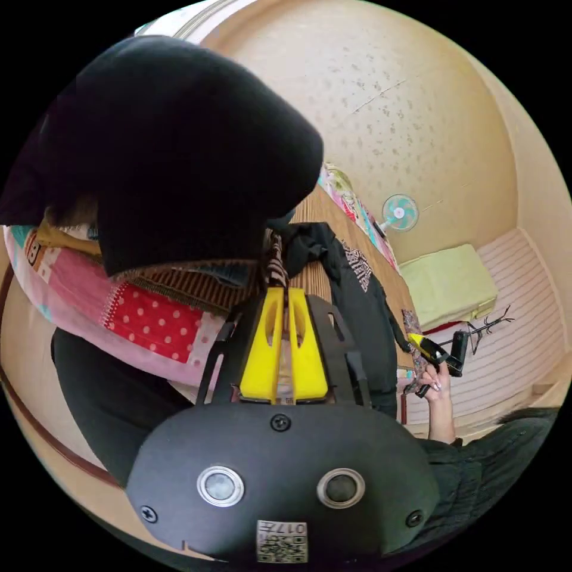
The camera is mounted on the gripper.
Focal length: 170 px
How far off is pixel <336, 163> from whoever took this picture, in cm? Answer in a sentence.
From the lens, pixel <336, 163> is about 129.0 cm away.
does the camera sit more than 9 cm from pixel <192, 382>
Yep.
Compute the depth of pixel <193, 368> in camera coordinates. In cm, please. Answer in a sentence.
Measured from the camera, pixel <193, 368> is 19.4 cm away.
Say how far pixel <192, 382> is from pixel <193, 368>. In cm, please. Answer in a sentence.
The straight-line distance between pixel <192, 382> and pixel <193, 368> is 2.3 cm.
